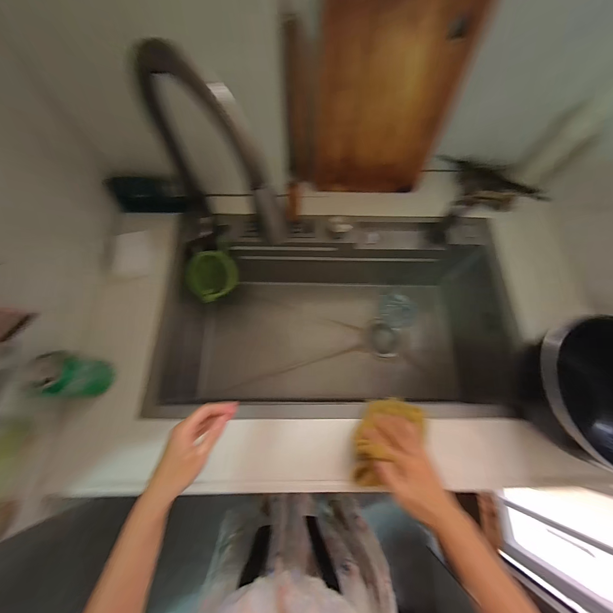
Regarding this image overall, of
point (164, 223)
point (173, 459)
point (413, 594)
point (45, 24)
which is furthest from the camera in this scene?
point (413, 594)

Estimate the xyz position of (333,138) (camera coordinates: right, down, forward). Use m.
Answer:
(0.057, -0.353, 0.551)

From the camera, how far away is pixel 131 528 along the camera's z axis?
275mm

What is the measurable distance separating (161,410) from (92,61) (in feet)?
2.306

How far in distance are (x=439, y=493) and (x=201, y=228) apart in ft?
2.059

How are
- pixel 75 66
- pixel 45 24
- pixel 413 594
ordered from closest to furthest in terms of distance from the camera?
pixel 45 24 < pixel 75 66 < pixel 413 594

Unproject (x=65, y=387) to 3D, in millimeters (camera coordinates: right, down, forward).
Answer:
(-333, 111, 363)

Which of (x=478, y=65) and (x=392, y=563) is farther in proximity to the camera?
(x=392, y=563)

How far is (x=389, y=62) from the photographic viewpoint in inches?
17.14

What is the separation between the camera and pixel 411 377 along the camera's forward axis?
0.677 m

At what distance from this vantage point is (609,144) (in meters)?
0.492

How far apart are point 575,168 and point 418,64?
1.318 ft

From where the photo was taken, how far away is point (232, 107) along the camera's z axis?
27.4cm

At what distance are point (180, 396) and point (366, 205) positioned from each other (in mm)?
642

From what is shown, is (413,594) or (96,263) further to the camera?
(413,594)

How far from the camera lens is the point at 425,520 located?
0.351m

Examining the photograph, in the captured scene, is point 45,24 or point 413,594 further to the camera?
point 413,594

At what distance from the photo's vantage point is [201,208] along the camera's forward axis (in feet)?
1.825

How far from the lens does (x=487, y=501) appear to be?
2.532 feet

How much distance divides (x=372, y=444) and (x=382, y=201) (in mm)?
524

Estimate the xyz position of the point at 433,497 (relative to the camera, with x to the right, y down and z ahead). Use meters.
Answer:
(0.175, 0.264, 0.363)

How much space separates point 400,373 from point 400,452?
31.3 centimetres

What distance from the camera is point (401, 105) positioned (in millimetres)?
481
